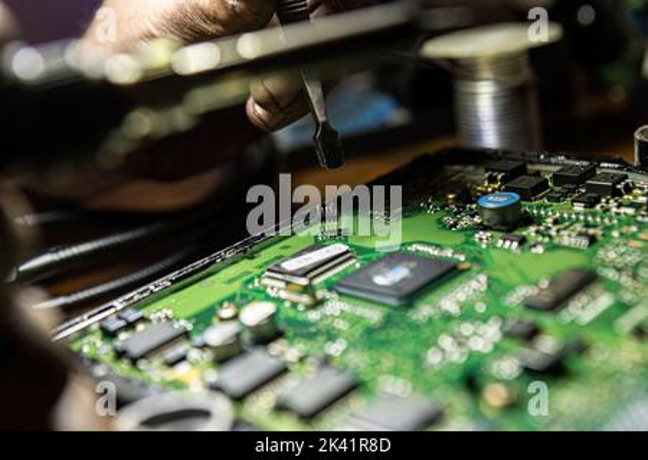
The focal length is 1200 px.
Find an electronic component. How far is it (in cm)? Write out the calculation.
Position in the image: (395, 278)
Endpoints: (337, 289), (455, 265)
Apparent size = √((455 − 337)² + (289 − 265)²) = 120 px
Physical size ≈ 3.0 cm
Distance = focal length × physical size / apparent size = 1200 × 3.0 / 120 = 30.0 cm
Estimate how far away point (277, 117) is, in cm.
37.9
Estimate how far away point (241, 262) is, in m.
0.322
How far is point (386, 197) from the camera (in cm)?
35.0
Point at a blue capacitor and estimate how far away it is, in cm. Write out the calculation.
Position in the image: (500, 210)
Endpoints: (477, 206), (520, 210)
Apparent size = √((520 − 477)² + (210 − 206)²) = 43 px
Physical size ≈ 1.1 cm
Distance = focal length × physical size / apparent size = 1200 × 1.1 / 43 = 30.7 cm
